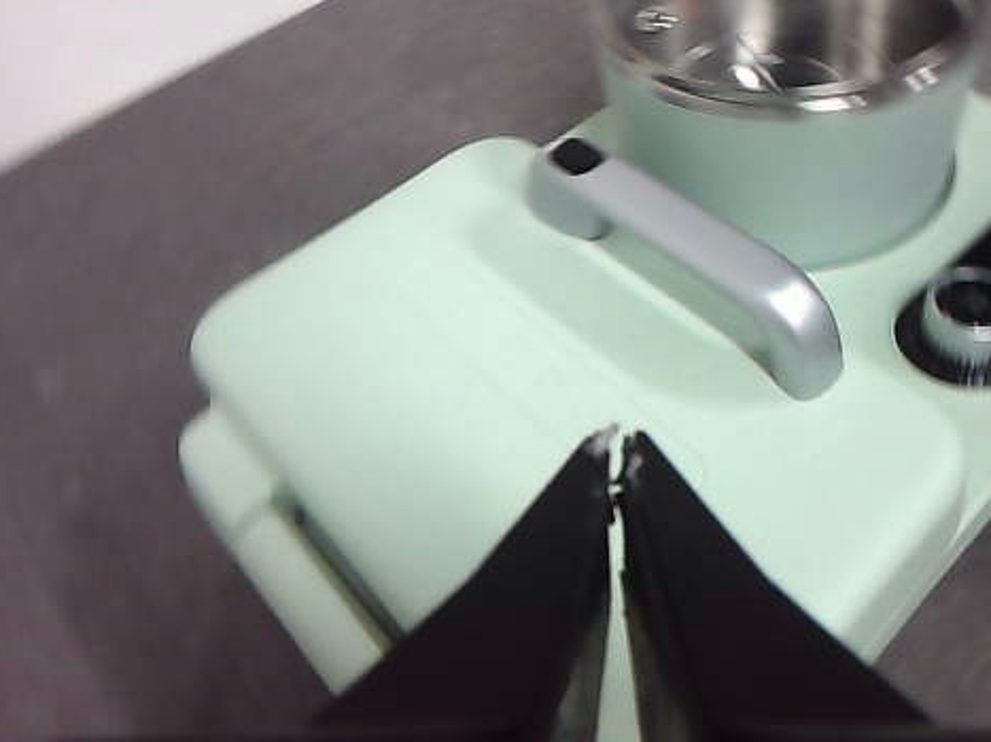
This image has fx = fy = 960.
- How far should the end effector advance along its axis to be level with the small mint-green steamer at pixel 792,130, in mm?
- 233 millimetres.
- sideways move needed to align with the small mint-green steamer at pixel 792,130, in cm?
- 6.2 centimetres right.
